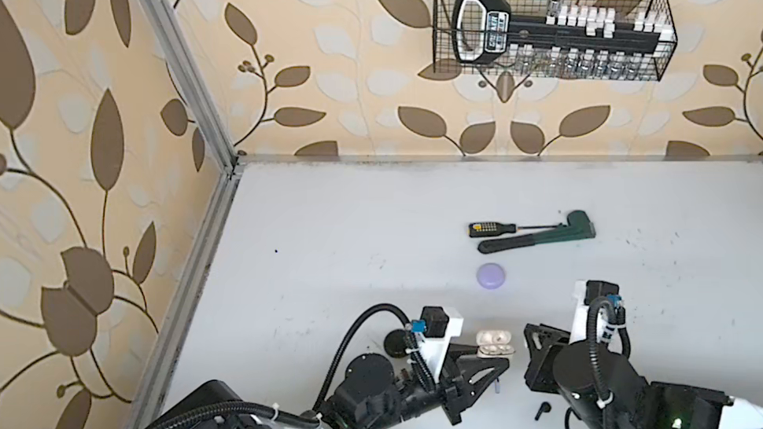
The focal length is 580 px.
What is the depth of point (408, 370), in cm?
73.1
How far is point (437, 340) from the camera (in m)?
0.71
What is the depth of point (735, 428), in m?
0.53
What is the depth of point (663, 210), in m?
1.13
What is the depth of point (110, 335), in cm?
88.5
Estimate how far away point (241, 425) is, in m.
0.51
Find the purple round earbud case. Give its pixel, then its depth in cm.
(491, 275), 104.0 cm
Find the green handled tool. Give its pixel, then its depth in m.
(501, 236), 1.091 m
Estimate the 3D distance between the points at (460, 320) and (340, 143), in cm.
65.1
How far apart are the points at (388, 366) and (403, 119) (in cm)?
64.0
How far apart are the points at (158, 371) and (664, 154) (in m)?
1.07
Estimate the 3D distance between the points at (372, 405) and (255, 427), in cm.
17.4
